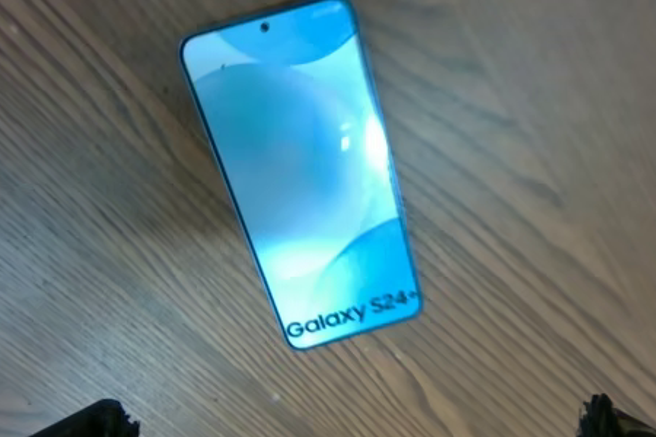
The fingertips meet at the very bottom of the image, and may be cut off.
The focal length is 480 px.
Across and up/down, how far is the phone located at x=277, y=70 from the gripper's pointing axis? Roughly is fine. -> 3cm left and 6cm up.
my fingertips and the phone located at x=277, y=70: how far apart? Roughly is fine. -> 16cm.
